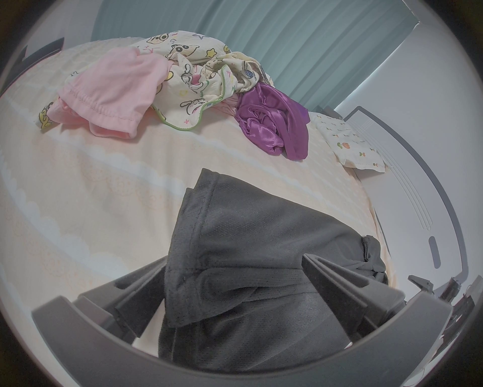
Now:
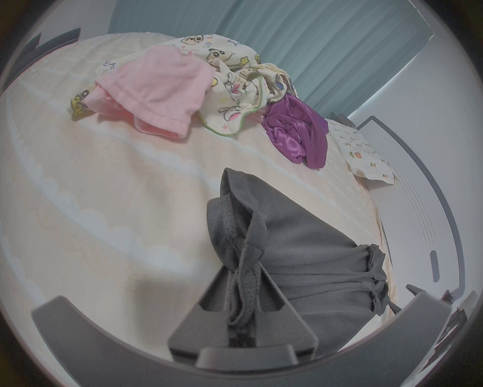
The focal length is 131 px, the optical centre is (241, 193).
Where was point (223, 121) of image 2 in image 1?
[185, 116]
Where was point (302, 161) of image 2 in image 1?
[281, 153]
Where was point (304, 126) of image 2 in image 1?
[279, 114]
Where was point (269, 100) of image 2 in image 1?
[238, 90]
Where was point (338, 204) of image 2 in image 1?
[325, 197]
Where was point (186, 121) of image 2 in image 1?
[135, 118]
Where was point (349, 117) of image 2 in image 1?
[335, 109]
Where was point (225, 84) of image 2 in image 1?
[182, 76]
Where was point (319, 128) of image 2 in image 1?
[296, 116]
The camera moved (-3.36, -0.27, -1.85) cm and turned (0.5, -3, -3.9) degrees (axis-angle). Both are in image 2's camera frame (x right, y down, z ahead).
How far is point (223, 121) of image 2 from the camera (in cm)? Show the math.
Match in image 1: (185, 116)
Lens distortion: too large to triangulate
Depth ≈ 17.3 cm
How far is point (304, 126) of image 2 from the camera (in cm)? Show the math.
Match in image 1: (279, 114)
Lens distortion: too large to triangulate
Depth ≈ 21.3 cm
